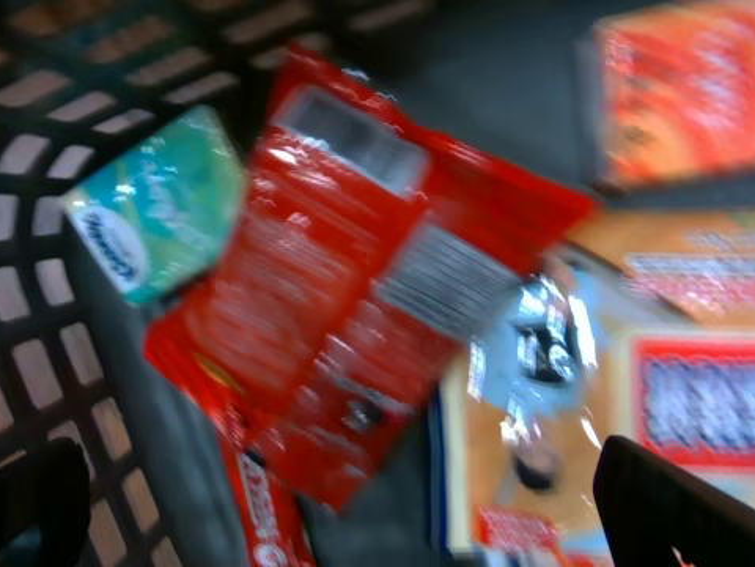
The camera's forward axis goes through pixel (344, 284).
I'm trying to figure out where the orange pack is compared to the tips of the gripper fingers. Can you give me x, y, z in millimeters? The axes follow the camera: x right, y forward, z up.
Answer: (117, 60, 94)
What translation, in millimeters, carries the fingertip point onto the teal packet? Express it along the camera axes: x right, y forward, z up.
Answer: (-68, 97, 58)
